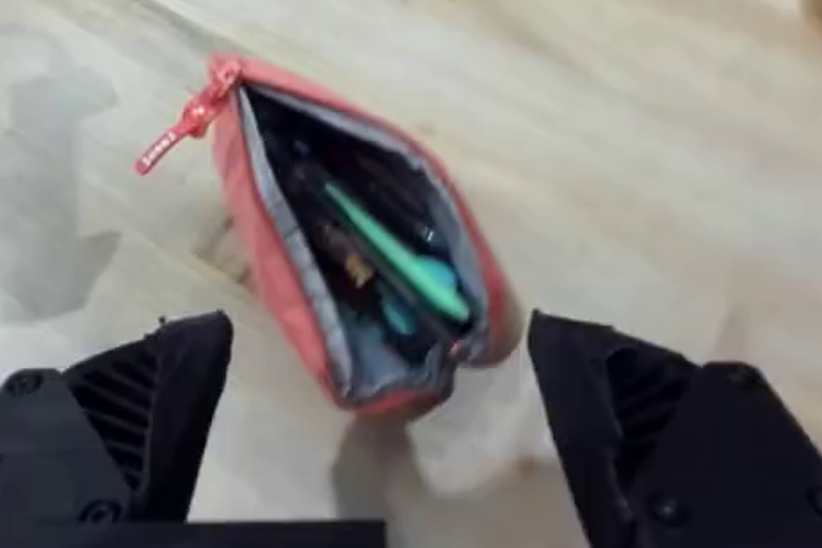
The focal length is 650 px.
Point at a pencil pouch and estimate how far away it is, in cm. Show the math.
Location: (353, 237)
Edges: (208, 71), (457, 366)
Size in pixels = √((457 − 208)² + (366 − 71)²) = 386 px
Physical size ≈ 19.9 cm
Depth = focal length × physical size ÷ size in pixels = 650 × 19.9 ÷ 386 = 33.5 cm
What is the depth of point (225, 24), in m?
0.464
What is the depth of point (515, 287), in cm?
36.6
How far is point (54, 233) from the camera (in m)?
0.442
